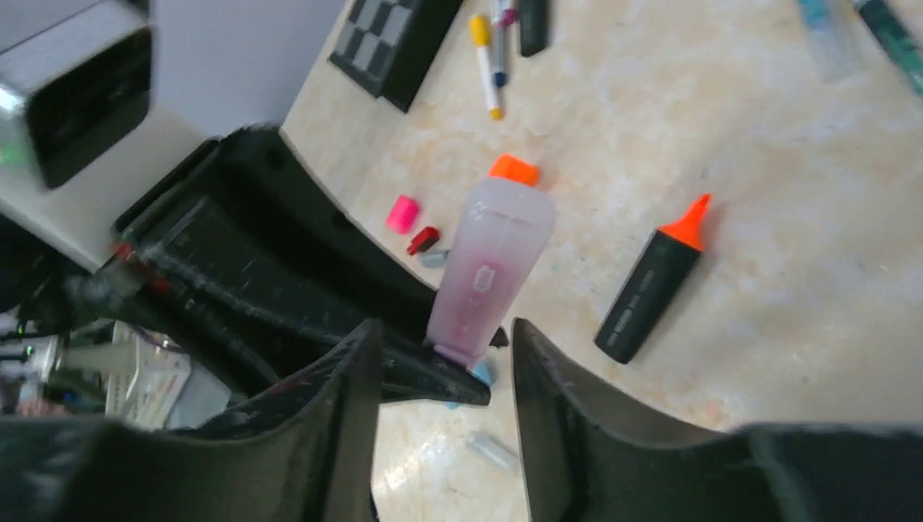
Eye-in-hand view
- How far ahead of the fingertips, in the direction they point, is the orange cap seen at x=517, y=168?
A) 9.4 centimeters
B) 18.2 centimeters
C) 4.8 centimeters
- B
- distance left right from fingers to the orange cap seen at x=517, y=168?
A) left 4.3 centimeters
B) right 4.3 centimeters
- B
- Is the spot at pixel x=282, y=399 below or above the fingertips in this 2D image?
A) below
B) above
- A
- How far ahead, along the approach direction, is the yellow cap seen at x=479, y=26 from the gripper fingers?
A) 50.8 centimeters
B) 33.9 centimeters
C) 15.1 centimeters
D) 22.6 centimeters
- B
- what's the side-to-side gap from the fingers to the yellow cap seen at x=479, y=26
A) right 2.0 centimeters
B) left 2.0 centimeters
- A
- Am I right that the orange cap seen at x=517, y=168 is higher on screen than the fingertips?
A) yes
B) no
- A
